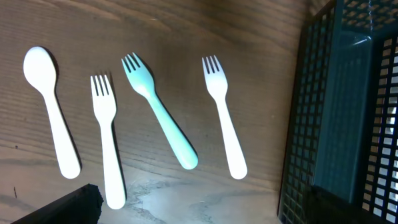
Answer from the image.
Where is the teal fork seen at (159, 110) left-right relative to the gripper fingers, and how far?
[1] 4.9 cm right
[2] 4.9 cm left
2
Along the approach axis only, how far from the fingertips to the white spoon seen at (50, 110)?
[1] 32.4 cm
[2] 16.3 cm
2
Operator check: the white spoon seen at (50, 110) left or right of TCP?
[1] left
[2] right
1
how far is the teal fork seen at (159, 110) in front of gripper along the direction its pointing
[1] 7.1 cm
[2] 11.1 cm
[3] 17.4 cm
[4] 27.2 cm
3
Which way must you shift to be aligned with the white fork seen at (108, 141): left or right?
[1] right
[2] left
2
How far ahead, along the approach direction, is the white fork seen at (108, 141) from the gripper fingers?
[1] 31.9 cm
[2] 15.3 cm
2
